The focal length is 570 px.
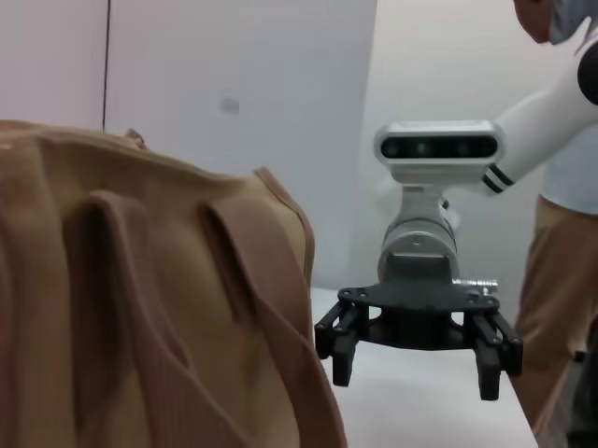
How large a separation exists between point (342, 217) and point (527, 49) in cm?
121.9

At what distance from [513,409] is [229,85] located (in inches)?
21.84

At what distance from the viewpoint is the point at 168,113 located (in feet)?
2.765

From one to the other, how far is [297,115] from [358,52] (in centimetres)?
11.7

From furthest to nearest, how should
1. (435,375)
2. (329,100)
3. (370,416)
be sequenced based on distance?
(329,100), (435,375), (370,416)

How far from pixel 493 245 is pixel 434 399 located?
129.8 centimetres

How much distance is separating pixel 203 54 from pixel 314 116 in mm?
184

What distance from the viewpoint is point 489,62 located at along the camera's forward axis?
1739 mm

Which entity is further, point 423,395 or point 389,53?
point 389,53

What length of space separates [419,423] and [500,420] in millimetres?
75

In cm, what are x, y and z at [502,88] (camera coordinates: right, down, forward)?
(63.6, -42.1, 174.3)

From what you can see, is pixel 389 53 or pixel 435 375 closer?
pixel 435 375

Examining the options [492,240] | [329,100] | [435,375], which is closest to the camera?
[435,375]

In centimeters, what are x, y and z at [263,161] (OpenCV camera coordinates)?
(-4.3, -9.5, 82.2)

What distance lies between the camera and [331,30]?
77.3 cm

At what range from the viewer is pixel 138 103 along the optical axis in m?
0.851

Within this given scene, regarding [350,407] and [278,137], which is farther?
[278,137]

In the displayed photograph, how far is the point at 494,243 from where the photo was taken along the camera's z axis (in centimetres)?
172.7

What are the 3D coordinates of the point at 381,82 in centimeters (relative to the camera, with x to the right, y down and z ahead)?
(28.1, -45.6, 180.5)

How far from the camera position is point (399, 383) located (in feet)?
1.813

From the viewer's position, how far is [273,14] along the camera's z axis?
2.582ft

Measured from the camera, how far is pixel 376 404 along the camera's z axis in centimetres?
50.7

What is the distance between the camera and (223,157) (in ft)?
2.739
